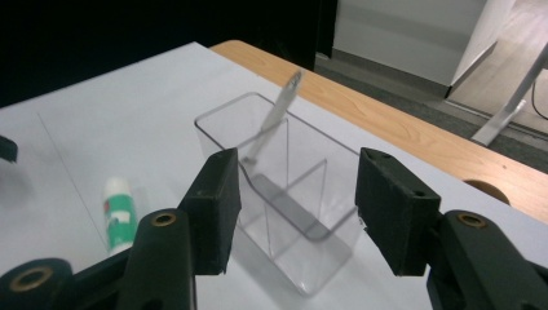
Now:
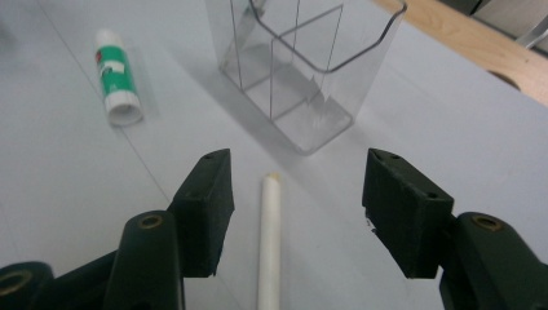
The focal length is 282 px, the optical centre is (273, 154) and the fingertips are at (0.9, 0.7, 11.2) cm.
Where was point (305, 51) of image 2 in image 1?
[297, 199]
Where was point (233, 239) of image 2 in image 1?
out of view
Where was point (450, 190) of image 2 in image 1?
out of view
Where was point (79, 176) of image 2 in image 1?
out of view
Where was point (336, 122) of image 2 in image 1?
[336, 257]
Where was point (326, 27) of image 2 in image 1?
[314, 183]
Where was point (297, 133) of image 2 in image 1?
[299, 273]
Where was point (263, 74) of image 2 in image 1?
[258, 209]
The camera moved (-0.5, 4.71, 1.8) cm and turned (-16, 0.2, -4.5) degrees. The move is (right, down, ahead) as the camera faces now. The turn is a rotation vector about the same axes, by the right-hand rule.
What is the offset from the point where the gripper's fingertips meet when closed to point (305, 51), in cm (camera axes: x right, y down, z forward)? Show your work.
In image 1: (297, 199)
Lens distortion: small
Without the rotation = (297, 199) rotated by (16, -0.2, 4.5) degrees = (295, 121)
Disparity in y = 121 - 51 = 70 px
Pixels from centre = 121 - 154 = -33 px
Depth = (focal length × move down - pixels from centre × move ahead) / disparity = (282 × 4.71 - (-33) × 1.8) / 70 = (1328.22 - (-59.4)) / 70 = 1387.62 / 70 = 19.8 cm
Right of the camera = (x - centre x) × depth / focal length = (305 - 273) × 19.8 / 282 = 2.2 cm
Down from the camera = (y - centre y) × depth / focal length = (51 - 154) × 19.8 / 282 = -7.2 cm
From the fingertips = (right, down, depth) - fingertips = (2.2, -7.2, 19.8) - (0.9, 0.7, 11.2) = (1.3, -7.9, 8.6) cm
Is that point where the fingertips would close? no
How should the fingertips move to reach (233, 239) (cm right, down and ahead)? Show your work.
In image 1: out of view, so can't triangulate
Depth ≈ 18.5 cm
Right of the camera = (x - centre x) × depth / focal length = (233 - 273) × 18.5 / 282 = -2.6 cm
Down from the camera = (y - centre y) × depth / focal length = (239 - 154) × 18.5 / 282 = 5.6 cm
From the fingertips = (right, down, depth) - fingertips = (-2.6, 5.6, 18.5) - (0.9, 0.7, 11.2) = (-3.5, 4.9, 7.3) cm
Is that point where the fingertips would close? no
